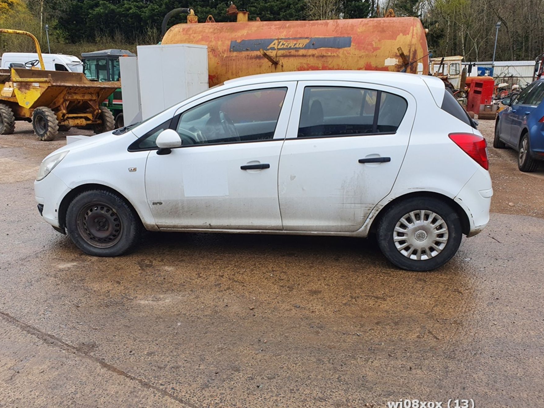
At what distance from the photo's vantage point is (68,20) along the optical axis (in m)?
15.2

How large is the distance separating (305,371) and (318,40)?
315 inches

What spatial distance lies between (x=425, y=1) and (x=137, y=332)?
17.4 feet

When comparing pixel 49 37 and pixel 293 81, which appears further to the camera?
pixel 49 37

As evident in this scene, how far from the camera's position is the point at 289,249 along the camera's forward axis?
471cm

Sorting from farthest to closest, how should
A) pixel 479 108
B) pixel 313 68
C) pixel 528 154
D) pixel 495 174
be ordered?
pixel 479 108, pixel 313 68, pixel 495 174, pixel 528 154

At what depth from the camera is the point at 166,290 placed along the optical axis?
381 centimetres

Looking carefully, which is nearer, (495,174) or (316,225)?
(316,225)

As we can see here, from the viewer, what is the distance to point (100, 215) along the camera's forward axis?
4.38 meters

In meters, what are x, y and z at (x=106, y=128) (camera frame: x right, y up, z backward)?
(-5.06, 2.30, -14.08)

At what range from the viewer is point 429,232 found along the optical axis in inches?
157

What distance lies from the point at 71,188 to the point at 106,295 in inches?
47.2

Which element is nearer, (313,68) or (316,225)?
(316,225)

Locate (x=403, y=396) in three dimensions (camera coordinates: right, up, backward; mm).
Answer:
(729, -1069, -2545)

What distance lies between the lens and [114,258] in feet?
14.5

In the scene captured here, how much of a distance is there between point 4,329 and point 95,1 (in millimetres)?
20324

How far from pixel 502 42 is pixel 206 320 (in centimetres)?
289

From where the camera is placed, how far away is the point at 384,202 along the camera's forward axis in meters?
3.95

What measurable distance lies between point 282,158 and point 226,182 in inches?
21.5

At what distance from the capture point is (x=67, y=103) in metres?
13.0

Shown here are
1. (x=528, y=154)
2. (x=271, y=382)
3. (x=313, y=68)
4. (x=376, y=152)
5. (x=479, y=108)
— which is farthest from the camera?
(x=479, y=108)

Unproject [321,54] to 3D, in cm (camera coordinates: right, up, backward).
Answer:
(101, 303, -935)

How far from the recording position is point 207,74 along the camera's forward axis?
9.58m
